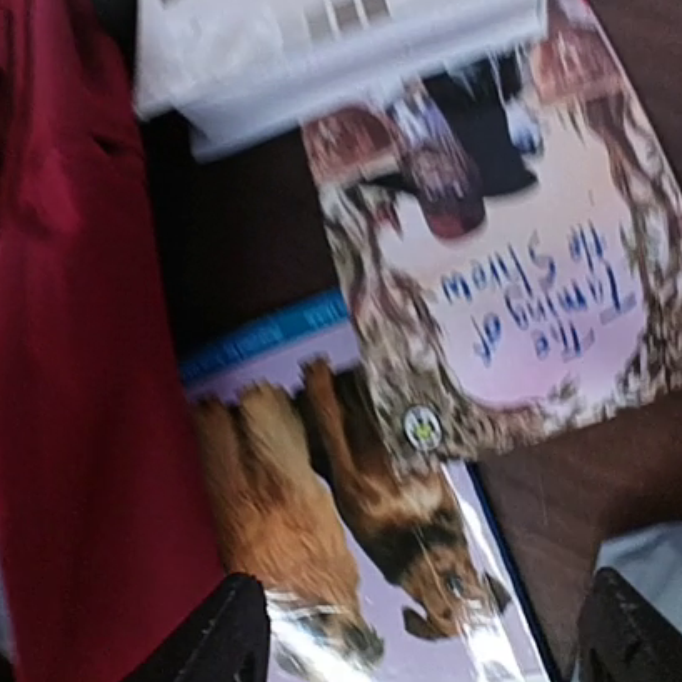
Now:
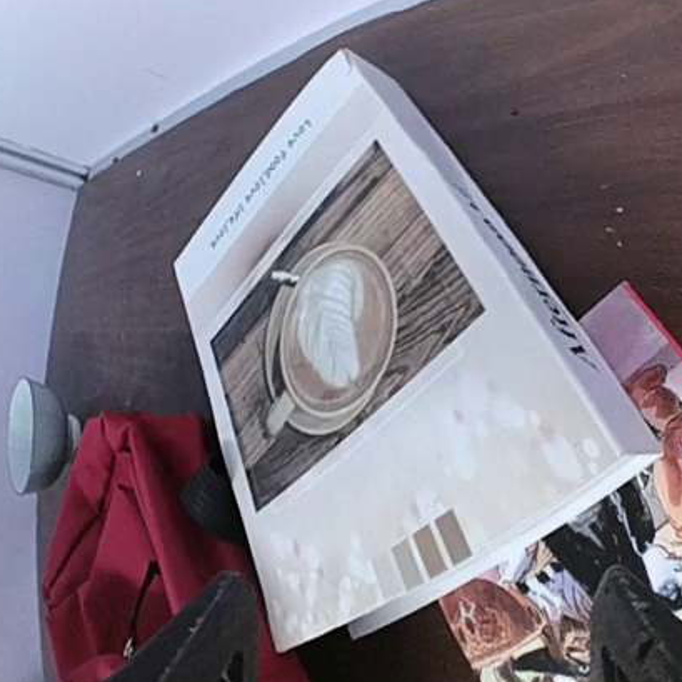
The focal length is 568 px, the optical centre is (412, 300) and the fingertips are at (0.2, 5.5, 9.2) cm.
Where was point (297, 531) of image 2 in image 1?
[202, 11]
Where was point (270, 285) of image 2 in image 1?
out of view
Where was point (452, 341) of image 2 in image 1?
out of view
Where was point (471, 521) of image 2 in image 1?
out of view
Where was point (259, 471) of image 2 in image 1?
out of view
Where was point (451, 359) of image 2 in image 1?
out of view
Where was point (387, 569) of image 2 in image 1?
[295, 25]
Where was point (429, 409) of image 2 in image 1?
out of view
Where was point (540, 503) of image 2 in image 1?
out of view
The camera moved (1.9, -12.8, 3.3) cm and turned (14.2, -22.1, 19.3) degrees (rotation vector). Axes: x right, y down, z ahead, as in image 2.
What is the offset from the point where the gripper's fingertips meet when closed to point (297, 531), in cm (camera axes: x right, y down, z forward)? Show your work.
Match in image 1: (202, 11)
Lens distortion: too large to triangulate
Estimated depth ≈ 20.0 cm
Right of the camera ≈ -4.3 cm
Down from the camera ≈ 8.8 cm
Offset = (right, down, depth) - fingertips = (-4.3, 8.8, 20.0) - (0.2, 5.5, 9.2) = (-4.5, 3.3, 10.8) cm
Between the fingers? no
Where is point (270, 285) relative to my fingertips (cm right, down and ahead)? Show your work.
Match in image 1: out of view, so can't triangulate
Estimated depth ≈ 24.5 cm
Right of the camera = (x - centre x) * depth / focal length = (270 - 412) * 24.5 / 568 = -6.1 cm
Down from the camera = (y - centre y) * depth / focal length = (285 - 300) * 24.5 / 568 = -0.6 cm
Offset = (right, down, depth) - fingertips = (-6.1, -0.6, 24.5) - (0.2, 5.5, 9.2) = (-6.3, -6.1, 15.3) cm
Between the fingers? no
